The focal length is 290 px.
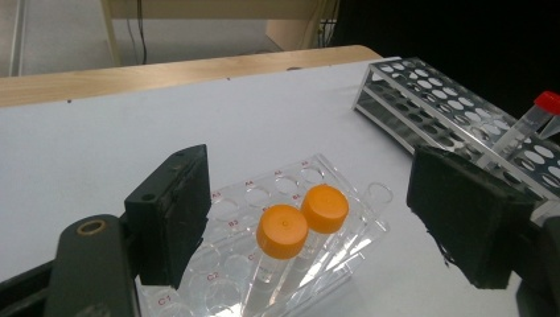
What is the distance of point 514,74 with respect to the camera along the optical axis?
0.874m

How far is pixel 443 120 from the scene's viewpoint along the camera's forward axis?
1.031 feet

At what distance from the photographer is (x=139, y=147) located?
0.297 metres

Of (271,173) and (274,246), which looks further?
(271,173)

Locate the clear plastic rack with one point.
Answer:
[291, 180]

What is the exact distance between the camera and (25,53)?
157.2 centimetres

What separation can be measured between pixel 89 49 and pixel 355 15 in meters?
1.560

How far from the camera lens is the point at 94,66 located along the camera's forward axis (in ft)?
5.268

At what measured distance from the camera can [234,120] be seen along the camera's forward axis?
0.356 meters

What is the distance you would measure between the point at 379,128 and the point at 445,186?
333 mm

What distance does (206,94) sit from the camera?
1.268 feet

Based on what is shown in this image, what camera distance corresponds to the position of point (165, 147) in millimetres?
305

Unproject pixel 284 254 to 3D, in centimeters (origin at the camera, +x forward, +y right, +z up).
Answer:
(11.7, 0.2, -3.9)

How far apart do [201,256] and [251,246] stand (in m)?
0.028

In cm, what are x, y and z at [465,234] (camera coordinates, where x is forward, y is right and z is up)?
(7.6, 5.0, -2.0)

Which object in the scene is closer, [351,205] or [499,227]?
[499,227]

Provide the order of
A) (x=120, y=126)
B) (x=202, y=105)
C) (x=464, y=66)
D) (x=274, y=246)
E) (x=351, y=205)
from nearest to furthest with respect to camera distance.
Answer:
(x=274, y=246) < (x=351, y=205) < (x=120, y=126) < (x=202, y=105) < (x=464, y=66)
